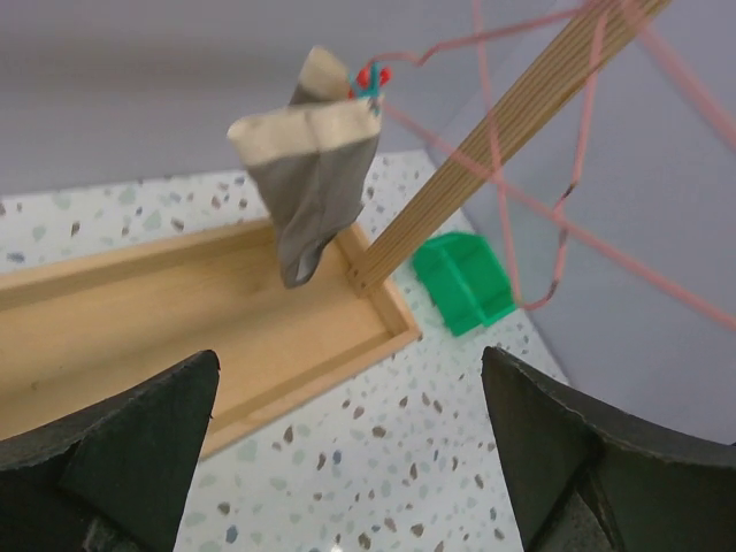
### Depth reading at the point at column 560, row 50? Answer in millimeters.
Estimated at 382 mm.

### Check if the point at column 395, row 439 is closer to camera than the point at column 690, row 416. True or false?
true

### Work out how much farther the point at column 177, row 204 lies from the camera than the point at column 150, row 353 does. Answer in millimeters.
107 mm, approximately.

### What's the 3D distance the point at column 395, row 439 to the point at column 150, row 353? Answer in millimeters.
327 mm

